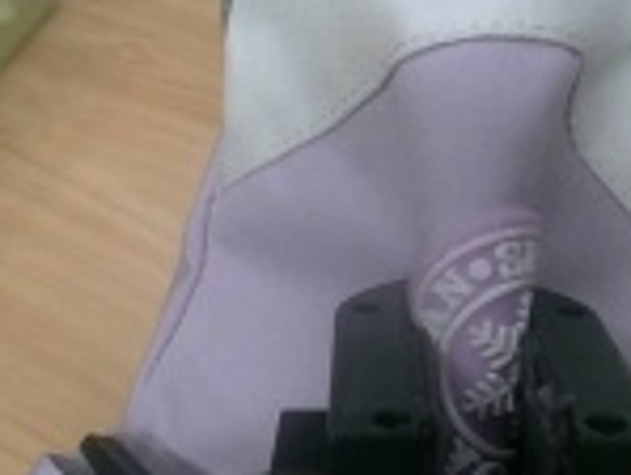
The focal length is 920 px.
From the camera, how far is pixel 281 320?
5.26 inches

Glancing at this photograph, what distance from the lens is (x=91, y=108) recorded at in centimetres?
38.1

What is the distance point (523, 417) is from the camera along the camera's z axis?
0.088 meters

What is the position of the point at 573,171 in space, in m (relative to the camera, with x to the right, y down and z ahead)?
(0.029, -0.007, 0.101)

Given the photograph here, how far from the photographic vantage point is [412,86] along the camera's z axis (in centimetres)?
9.1

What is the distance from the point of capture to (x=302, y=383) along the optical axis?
0.443ft

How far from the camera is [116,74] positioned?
0.389 metres

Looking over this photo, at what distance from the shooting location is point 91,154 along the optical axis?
0.368 metres

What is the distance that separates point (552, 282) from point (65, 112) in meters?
0.305

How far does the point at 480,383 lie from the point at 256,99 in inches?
1.77

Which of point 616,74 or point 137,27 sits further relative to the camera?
point 137,27

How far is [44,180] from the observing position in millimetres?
364

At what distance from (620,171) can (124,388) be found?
0.237 m

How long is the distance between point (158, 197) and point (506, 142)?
0.273 metres

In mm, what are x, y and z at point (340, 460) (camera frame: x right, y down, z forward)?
(2, 19, 76)

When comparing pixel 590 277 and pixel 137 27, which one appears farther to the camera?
pixel 137 27

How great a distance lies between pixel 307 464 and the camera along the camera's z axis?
3.17 inches

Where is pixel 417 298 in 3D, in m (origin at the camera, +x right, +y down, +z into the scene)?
(0.011, 0.007, 0.097)

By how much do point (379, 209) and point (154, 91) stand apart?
290 mm

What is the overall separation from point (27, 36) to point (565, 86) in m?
0.352
